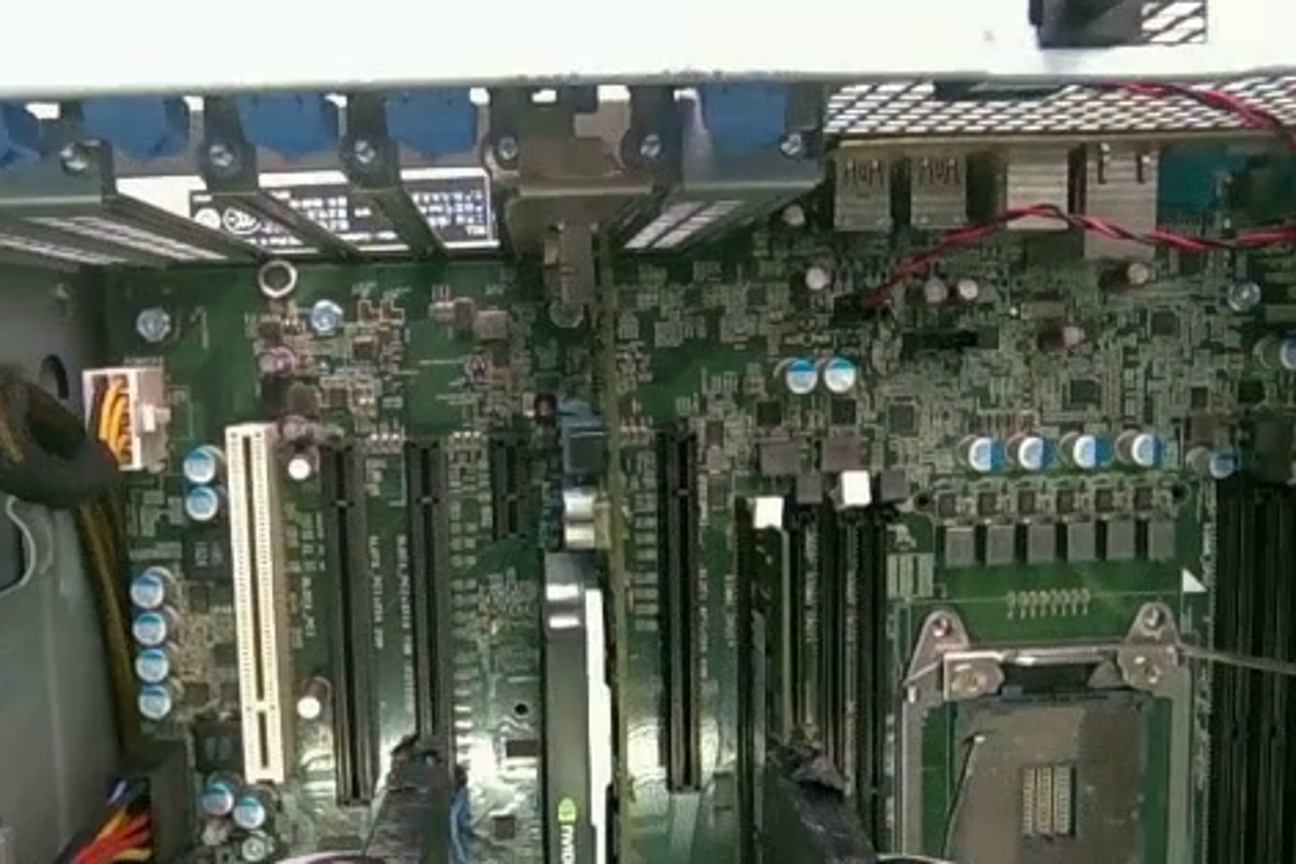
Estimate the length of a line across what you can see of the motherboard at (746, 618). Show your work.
Real size ~ 27.4 cm
Opposite edges: (148, 720), (1222, 538)
Size in the image = sqrt((1222 - 148)**2 + (720 - 538)**2) = 1089 px
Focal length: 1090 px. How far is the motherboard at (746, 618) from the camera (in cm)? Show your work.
Depth = focal length * real size / size in the image = 1090 * 27.4 / 1089 = 27.4 cm
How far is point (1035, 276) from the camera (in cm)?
26.8
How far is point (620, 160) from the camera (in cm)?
15.6
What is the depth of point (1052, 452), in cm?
26.8
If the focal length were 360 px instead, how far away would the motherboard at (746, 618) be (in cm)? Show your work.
Depth = focal length * real size / size in the image = 360 * 27.4 / 1089 = 9.1 cm
